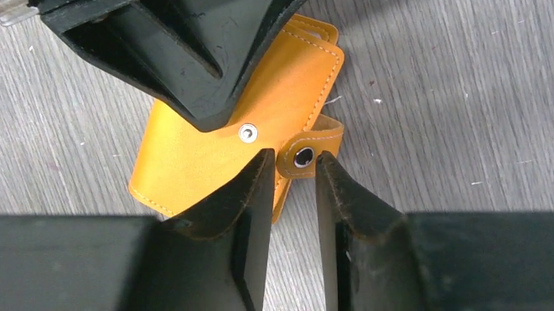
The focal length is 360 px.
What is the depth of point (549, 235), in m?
0.033
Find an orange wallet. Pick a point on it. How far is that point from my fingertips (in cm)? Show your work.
Where the fingertips would meet: pixel (292, 158), depth ≈ 14.9 cm
Orange wallet: pixel (189, 159), depth ≈ 16.6 cm
Ahead = object depth - fingertip depth = 16.6 - 14.9 = 1.7 cm
Right of the fingertips ≈ -4.7 cm
Down from the fingertips ≈ 0.3 cm
Straight-line distance = sqrt(ahead^2 + right^2 + down^2) = sqrt(1.7^2 + (-4.7)^2 + 0.3^2) = 5.0 cm
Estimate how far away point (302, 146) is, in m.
0.154
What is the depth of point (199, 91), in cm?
13.4
